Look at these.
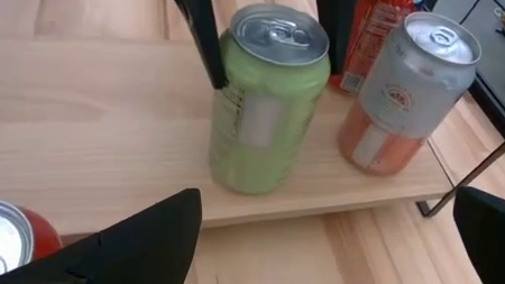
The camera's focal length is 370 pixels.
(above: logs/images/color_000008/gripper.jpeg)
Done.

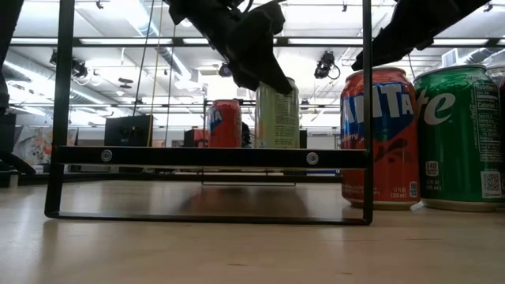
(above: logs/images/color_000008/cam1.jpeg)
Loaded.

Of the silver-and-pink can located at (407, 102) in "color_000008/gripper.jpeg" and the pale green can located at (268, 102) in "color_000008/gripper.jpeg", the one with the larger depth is the silver-and-pink can.
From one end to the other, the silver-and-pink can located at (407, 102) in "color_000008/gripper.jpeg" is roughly five inches.
